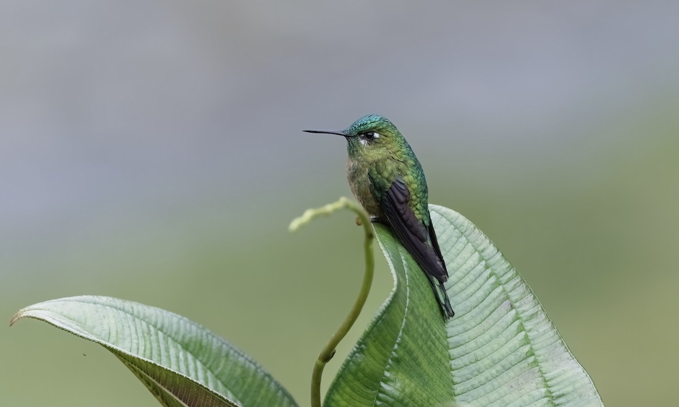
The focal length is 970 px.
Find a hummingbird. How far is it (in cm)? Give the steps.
Position in the image: (394, 192)
Edge pixels: (359, 119), (452, 315)
Apparent size = √((452 − 359)² + (315 − 119)²) = 217 px
Physical size ≈ 8.1 cm
Distance = focal length × physical size / apparent size = 970 × 8.1 / 217 = 36.2 cm
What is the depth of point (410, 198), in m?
0.351
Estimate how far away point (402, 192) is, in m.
0.354
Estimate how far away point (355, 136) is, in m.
0.376
